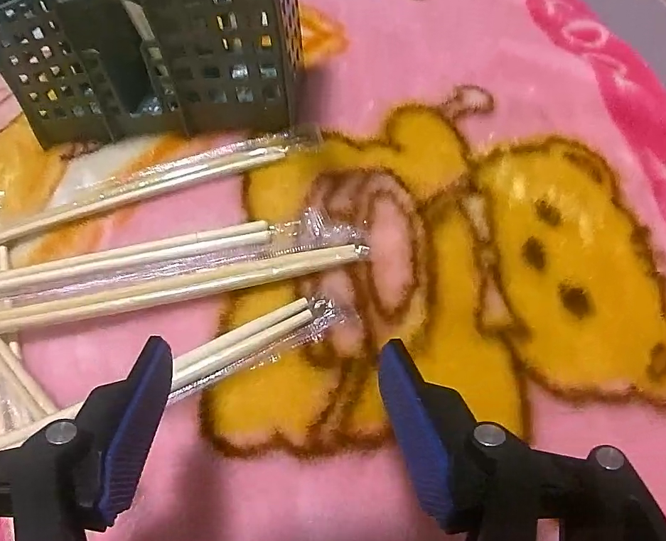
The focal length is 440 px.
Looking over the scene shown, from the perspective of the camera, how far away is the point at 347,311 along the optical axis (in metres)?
0.168

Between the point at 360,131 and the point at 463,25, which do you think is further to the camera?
the point at 463,25

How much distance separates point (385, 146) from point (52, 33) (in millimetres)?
186

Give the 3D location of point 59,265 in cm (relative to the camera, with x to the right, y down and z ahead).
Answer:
(-12.6, -0.1, 17.3)

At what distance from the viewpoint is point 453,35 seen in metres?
0.279

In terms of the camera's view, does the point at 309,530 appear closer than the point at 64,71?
Yes

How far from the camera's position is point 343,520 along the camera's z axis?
125mm

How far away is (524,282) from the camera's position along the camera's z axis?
0.559 ft

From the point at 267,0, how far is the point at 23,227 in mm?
170

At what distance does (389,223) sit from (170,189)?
108mm

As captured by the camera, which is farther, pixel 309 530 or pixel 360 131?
pixel 360 131

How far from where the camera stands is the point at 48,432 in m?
0.068

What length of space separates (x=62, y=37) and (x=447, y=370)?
9.34 inches

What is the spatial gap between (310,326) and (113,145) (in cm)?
16.8

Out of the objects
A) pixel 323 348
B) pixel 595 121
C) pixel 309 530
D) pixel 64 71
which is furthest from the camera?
pixel 595 121

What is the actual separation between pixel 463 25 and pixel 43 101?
11.93 inches

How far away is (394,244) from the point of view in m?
0.183

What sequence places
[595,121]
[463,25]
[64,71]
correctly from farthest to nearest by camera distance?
1. [463,25]
2. [595,121]
3. [64,71]

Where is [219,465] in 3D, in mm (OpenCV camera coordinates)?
(-37, 68, 136)

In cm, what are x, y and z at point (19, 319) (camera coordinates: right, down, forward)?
(-13.7, 2.5, 15.7)

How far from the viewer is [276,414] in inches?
5.77

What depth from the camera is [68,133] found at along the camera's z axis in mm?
228

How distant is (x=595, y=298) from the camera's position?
0.537ft
